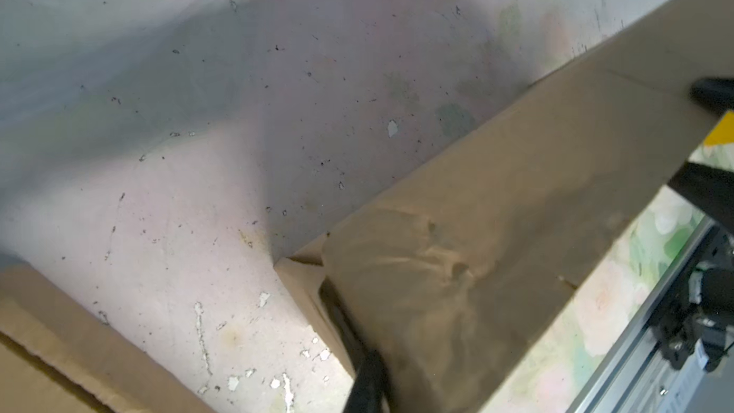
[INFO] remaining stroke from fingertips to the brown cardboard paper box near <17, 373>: 32 millimeters
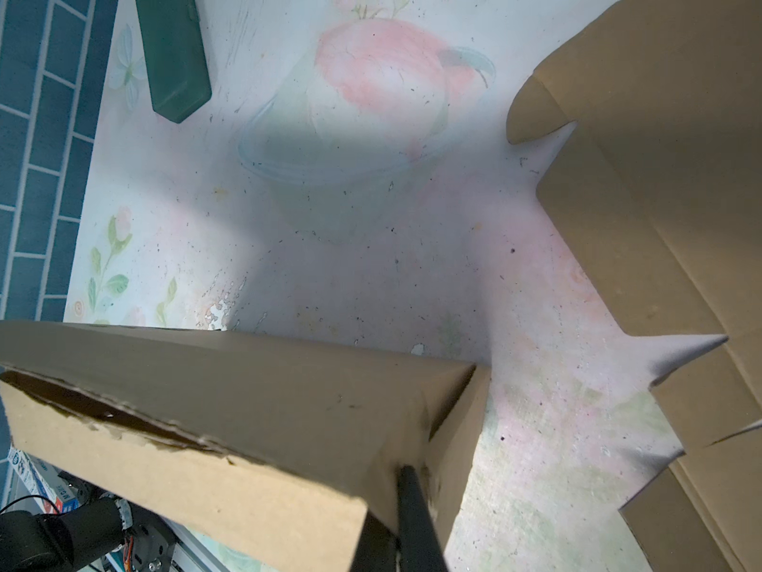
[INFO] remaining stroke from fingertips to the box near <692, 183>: 148 millimeters
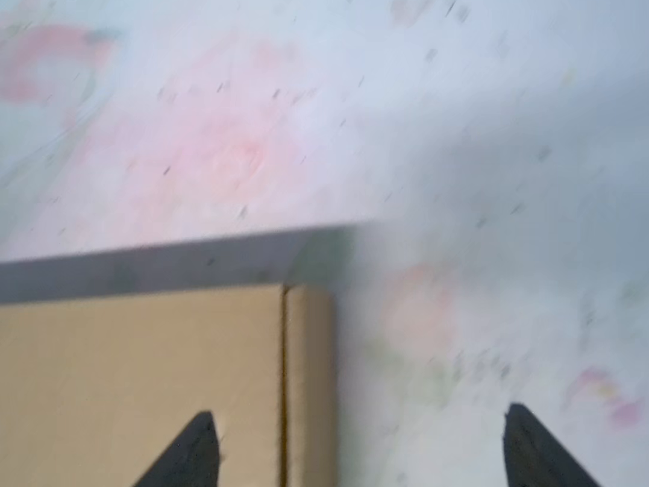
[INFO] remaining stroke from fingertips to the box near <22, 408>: 83 millimeters
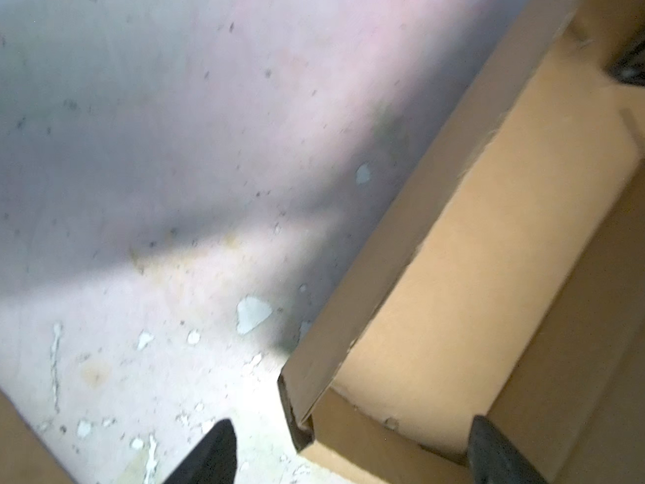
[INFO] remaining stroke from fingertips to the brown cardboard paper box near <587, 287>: 134 millimeters
